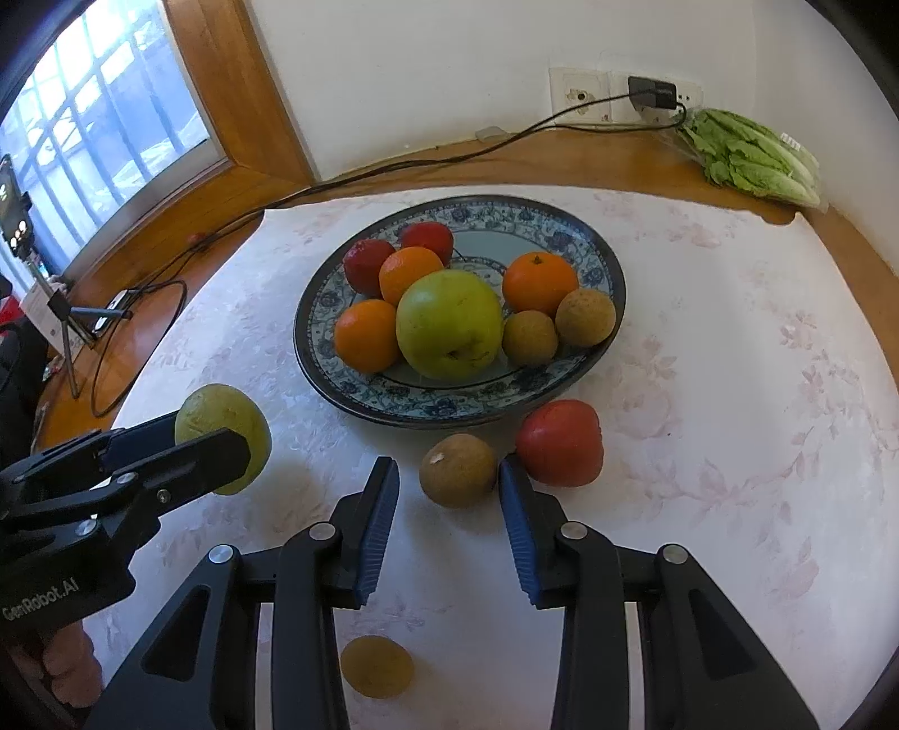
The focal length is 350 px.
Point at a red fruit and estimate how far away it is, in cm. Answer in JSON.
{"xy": [559, 444], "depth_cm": 10.6}
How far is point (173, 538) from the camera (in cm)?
13.2
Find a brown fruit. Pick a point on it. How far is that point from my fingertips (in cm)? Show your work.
Where the fingertips would meet: pixel (452, 472), depth ~ 12.9 cm
Brown fruit: pixel (458, 469), depth ~ 11.1 cm
Ahead = object depth - fingertip depth = 11.1 - 12.9 = -1.8 cm
Right of the fingertips ~ 0.2 cm
Down from the fingertips ~ -0.6 cm
Distance = sqrt(ahead**2 + right**2 + down**2) = sqrt((-1.8)**2 + 0.2**2 + (-0.6)**2) = 1.9 cm
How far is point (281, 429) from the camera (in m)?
0.161
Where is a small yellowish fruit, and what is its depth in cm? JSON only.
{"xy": [377, 666], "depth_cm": 8.1}
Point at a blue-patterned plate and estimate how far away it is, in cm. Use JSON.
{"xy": [315, 360], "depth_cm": 16.2}
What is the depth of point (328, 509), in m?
0.133
